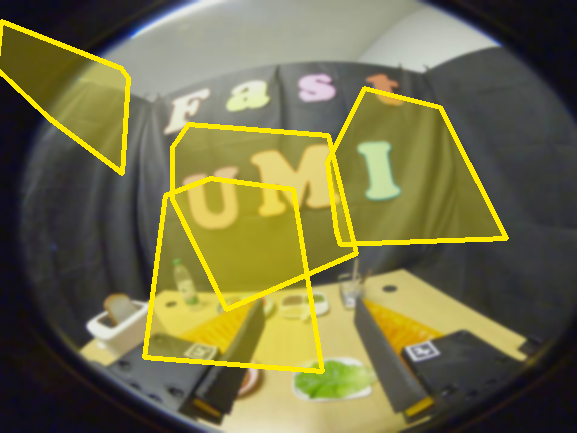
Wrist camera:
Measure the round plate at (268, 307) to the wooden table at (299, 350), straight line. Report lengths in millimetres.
The vector from the round plate at (268, 307) to the wooden table at (299, 350) has a length of 257 millimetres.
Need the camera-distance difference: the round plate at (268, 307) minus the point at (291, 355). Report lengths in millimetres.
Relative to the camera, the round plate at (268, 307) is deeper than the point at (291, 355) by 259 millimetres.
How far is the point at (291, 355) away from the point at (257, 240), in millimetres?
Going straight from the point at (291, 355) to the point at (257, 240) covers 619 millimetres.
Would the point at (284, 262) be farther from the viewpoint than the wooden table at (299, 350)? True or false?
True
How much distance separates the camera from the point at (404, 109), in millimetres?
The depth of the point at (404, 109) is 794 millimetres.
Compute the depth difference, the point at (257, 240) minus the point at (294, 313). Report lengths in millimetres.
Compared with the point at (294, 313), the point at (257, 240) is farther from the lens by 347 millimetres.
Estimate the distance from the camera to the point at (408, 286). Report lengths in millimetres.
From where the picture was taken, the point at (408, 286) is about 625 millimetres away.
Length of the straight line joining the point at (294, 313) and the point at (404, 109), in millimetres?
In the real scene, the point at (294, 313) and the point at (404, 109) are separated by 1203 millimetres, point to point.
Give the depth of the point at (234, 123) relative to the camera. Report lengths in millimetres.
The point at (234, 123) sits 906 millimetres from the camera.
